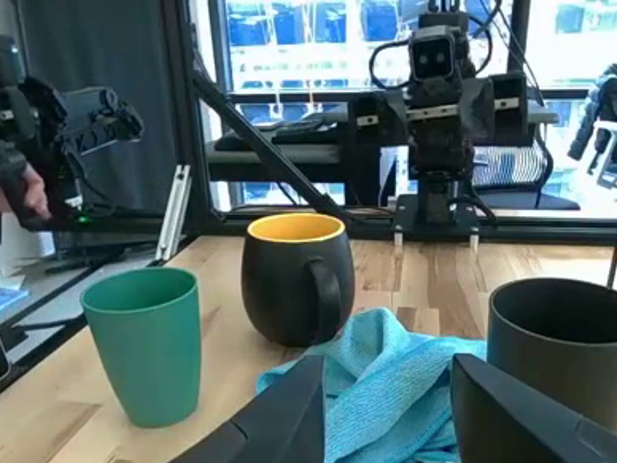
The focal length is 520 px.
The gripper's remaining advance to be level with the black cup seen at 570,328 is 16.7 centimetres.
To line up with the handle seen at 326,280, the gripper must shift left.
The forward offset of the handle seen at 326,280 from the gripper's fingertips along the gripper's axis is 29.5 centimetres.
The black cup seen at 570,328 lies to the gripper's right.
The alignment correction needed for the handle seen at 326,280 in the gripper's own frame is 2.6 centimetres left and 8.5 centimetres down.
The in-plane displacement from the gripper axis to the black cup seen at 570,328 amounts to 11.5 centimetres right and 6.7 centimetres down.
